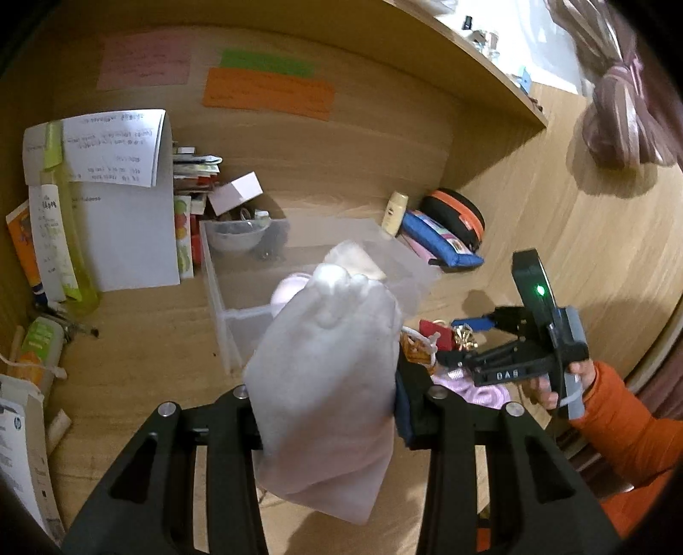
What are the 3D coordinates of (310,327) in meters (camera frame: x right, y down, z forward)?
(-0.010, 0.016, 0.081)

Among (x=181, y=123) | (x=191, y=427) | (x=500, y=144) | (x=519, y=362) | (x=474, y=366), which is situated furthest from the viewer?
(x=500, y=144)

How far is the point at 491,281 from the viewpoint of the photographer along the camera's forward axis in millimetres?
489

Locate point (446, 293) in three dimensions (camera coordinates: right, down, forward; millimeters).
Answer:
(178, 31, 419)

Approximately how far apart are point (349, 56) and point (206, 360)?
474mm

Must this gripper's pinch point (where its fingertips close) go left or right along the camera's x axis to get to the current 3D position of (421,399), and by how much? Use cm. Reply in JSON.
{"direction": "right", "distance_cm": 2.6}

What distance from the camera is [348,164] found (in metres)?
0.45

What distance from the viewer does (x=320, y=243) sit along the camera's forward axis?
1.277ft

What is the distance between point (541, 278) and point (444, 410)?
6.94 inches

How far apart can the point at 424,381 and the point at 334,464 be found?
44mm

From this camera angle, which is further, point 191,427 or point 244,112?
point 244,112

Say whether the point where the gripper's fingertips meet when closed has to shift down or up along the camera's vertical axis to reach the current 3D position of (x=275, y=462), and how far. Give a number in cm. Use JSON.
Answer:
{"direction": "down", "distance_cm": 2.7}

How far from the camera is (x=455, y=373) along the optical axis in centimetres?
24.2

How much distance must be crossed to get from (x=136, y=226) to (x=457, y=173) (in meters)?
0.61

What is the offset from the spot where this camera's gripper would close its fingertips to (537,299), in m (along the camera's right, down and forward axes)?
(0.168, -0.014, 0.047)

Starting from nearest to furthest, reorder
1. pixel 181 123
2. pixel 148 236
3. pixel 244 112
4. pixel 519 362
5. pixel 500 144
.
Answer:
pixel 519 362 → pixel 148 236 → pixel 181 123 → pixel 244 112 → pixel 500 144

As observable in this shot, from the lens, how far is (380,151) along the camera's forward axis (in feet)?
1.52

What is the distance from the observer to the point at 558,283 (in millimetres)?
357

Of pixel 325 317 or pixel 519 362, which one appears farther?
pixel 519 362

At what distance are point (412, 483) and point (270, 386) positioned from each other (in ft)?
0.59

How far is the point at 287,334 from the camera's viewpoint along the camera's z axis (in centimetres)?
8.2

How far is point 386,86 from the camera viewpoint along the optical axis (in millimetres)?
380

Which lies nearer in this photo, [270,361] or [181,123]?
[270,361]

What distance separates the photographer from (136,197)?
206mm

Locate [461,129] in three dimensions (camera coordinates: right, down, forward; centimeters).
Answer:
(27.6, -33.6, 49.2)

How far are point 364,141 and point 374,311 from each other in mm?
437

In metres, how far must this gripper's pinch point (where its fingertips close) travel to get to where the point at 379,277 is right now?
0.18
